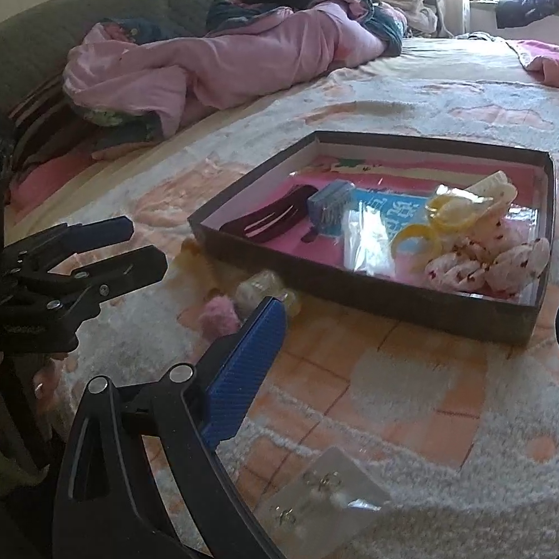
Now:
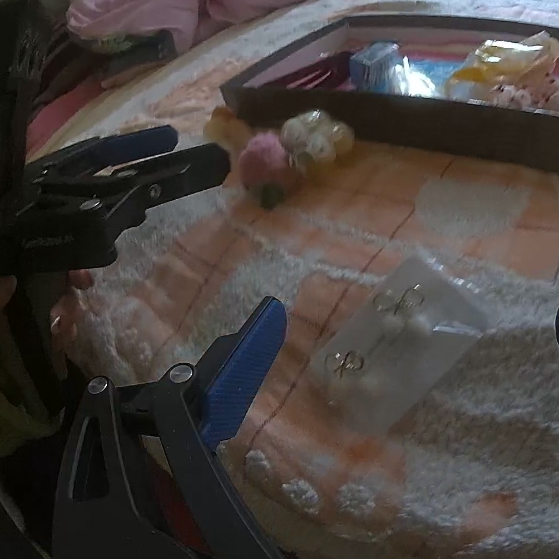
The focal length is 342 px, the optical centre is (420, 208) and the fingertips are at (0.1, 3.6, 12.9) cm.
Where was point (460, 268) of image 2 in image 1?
[378, 452]
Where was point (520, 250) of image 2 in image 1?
[436, 435]
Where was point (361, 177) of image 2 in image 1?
[307, 342]
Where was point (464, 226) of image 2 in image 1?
[389, 409]
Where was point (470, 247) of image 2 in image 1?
[390, 431]
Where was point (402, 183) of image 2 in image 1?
[342, 356]
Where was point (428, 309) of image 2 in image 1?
[344, 489]
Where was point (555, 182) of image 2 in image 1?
[489, 354]
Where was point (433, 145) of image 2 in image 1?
[377, 311]
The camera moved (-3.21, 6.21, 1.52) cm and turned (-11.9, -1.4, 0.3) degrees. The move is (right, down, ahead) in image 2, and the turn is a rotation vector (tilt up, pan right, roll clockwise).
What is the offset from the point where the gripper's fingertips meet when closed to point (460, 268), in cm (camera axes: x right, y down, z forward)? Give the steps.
Same point in image 1: (378, 452)
Lens distortion: too large to triangulate
Estimated depth ≈ 13.9 cm
Right of the camera = (x − centre x) × depth / focal length = (460 − 420) × 13.9 / 342 = 1.6 cm
Down from the camera = (y − centre y) × depth / focal length = (268 − 208) × 13.9 / 342 = 2.4 cm
Offset = (right, down, depth) − fingertips = (1.6, 2.4, 13.9) − (0.1, 3.6, 12.9) = (1.5, -1.2, 1.0) cm
Would closing now pinch that exact spot? maybe
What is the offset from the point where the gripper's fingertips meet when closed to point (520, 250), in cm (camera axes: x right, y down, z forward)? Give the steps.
Same point in image 1: (436, 435)
Lens distortion: too large to triangulate
Estimated depth ≈ 14.5 cm
Right of the camera ≈ 4.4 cm
Down from the camera ≈ 1.8 cm
Offset = (right, down, depth) − fingertips = (4.4, 1.8, 14.5) − (0.1, 3.6, 12.9) = (4.3, -1.8, 1.6) cm
Would closing now pinch that exact spot? no
